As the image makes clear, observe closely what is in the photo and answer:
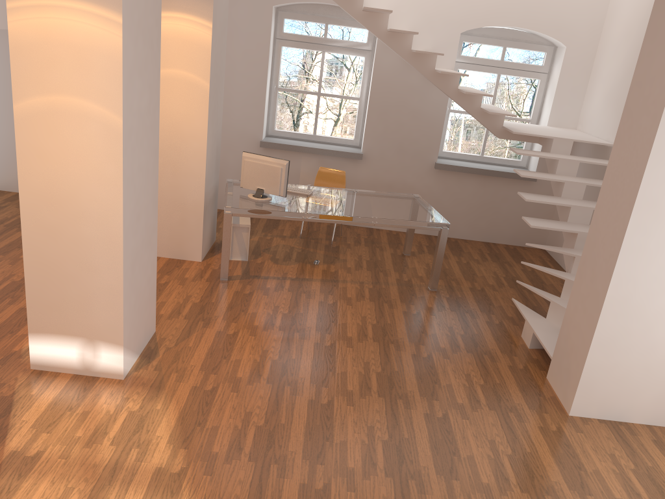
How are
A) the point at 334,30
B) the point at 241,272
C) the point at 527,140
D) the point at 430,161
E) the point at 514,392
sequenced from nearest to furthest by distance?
the point at 514,392 < the point at 241,272 < the point at 527,140 < the point at 430,161 < the point at 334,30

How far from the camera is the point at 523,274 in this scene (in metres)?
6.85

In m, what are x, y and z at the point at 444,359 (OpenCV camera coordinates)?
(0.92, 0.90, 4.71)

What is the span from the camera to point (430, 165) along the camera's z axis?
7543mm

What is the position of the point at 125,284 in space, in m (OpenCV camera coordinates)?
(-1.34, 0.23, 3.71)

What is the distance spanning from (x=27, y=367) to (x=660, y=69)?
4.51 metres

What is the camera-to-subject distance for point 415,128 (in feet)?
24.2

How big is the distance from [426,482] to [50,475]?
2.07 metres

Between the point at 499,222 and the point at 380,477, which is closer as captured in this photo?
the point at 380,477

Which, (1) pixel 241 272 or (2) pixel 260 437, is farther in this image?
(1) pixel 241 272

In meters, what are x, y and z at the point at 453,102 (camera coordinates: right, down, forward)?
(1.96, -2.38, 9.30)

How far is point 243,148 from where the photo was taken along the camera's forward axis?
7527mm

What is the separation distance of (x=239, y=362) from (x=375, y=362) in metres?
1.05

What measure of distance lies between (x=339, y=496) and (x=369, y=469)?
0.98ft

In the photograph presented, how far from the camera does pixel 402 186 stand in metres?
7.65

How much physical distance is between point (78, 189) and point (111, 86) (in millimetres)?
661

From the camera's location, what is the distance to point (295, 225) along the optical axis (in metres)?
7.54

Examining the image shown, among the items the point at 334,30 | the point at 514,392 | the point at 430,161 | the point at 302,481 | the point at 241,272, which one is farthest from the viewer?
the point at 334,30

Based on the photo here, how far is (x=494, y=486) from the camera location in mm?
3377

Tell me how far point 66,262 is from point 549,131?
5448 mm

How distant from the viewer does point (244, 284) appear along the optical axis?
5.60 m

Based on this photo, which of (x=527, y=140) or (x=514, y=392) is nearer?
(x=514, y=392)

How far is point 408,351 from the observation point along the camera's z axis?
477 cm
